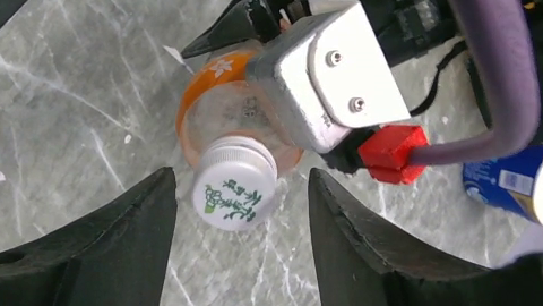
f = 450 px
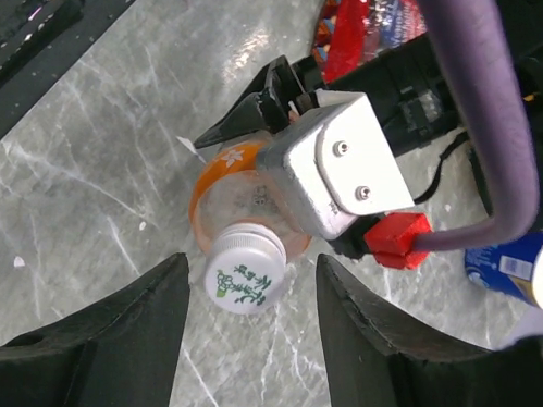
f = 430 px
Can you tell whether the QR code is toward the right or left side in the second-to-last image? right
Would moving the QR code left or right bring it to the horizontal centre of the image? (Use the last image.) left
